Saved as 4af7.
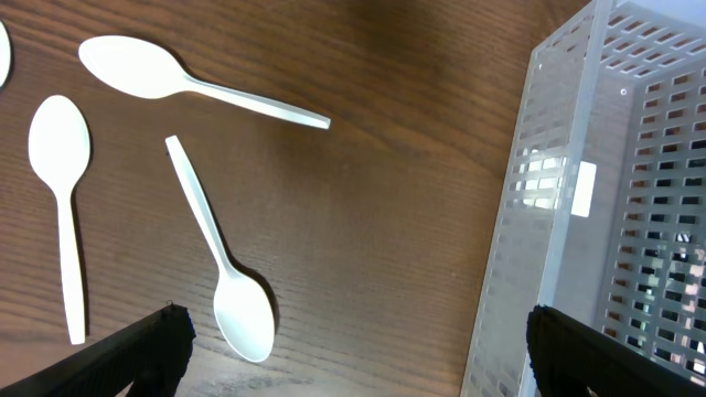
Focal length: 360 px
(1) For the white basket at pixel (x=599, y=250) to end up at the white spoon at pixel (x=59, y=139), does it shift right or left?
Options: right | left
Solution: left
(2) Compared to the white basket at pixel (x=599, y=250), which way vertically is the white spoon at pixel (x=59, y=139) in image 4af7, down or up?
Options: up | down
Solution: up
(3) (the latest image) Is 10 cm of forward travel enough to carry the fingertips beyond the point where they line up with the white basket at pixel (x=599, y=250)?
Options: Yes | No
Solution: No
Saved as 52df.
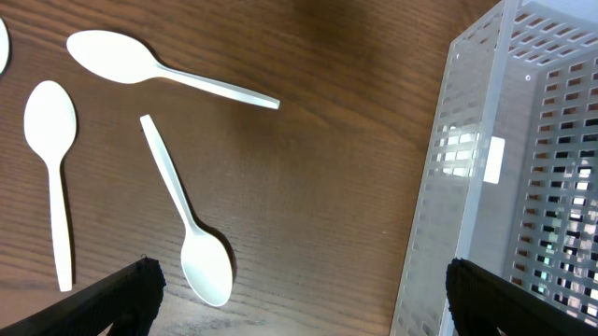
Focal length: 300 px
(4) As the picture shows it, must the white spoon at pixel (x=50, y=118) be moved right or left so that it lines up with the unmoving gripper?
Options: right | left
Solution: right
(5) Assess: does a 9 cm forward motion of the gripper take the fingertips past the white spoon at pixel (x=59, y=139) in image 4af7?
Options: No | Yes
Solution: No
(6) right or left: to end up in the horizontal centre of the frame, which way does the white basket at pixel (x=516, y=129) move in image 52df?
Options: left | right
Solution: left
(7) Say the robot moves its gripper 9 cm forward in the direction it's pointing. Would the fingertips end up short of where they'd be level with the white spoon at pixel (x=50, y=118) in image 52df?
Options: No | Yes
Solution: Yes
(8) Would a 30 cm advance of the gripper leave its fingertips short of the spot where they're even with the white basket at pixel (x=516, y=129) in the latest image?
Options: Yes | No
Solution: No
